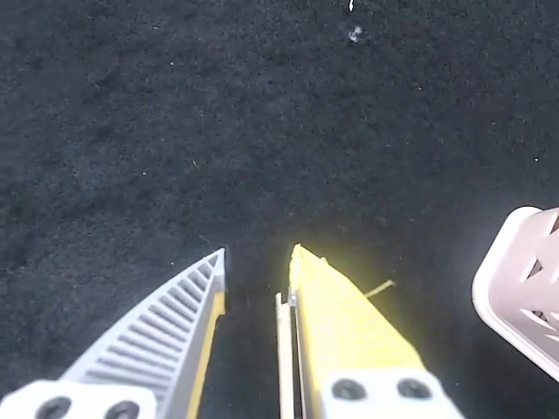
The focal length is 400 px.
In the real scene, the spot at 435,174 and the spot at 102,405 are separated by 19.4 cm, point to point.
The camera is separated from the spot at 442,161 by 21.7 cm.
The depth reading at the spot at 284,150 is 19.9 cm.
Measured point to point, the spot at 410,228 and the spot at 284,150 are 7.7 cm apart.
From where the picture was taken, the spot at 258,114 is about 19.9 cm away.
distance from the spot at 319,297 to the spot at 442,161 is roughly 14.2 cm
